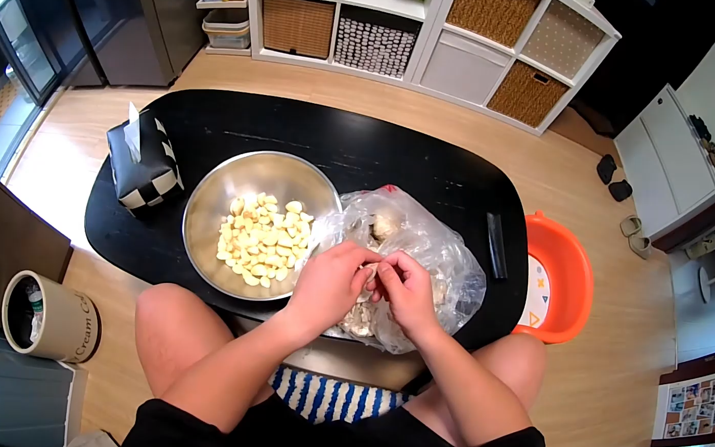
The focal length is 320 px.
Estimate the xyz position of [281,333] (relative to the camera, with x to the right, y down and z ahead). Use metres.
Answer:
(-0.085, 0.126, 0.334)

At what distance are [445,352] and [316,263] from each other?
20.1 centimetres

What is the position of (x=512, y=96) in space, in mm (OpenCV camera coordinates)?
(752, -608, 1289)

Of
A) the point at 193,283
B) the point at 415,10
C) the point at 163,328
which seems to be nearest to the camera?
the point at 163,328

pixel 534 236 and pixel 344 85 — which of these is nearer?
pixel 534 236

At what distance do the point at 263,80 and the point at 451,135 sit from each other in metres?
0.878

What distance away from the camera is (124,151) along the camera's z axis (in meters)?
0.462

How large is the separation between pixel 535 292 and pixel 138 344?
971 millimetres

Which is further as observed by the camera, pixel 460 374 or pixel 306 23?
pixel 306 23

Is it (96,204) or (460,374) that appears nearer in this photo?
(460,374)

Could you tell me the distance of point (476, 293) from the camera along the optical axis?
48.1 cm

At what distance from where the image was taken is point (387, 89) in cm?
133.5

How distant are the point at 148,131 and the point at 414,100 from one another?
1142 mm

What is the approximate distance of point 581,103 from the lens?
1.647 m

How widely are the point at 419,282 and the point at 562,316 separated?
2.110 ft

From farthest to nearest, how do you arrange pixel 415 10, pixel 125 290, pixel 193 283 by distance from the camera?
pixel 415 10
pixel 125 290
pixel 193 283

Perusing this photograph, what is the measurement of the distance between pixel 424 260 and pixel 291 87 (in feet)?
3.476

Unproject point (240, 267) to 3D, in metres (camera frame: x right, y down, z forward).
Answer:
(-0.193, 0.072, 0.493)

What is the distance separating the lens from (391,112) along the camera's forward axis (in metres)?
1.276

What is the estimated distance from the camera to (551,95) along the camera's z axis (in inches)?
48.28

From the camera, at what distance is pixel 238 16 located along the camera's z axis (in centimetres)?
142.0

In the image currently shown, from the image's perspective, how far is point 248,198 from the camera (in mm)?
551

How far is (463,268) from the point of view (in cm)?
49.7
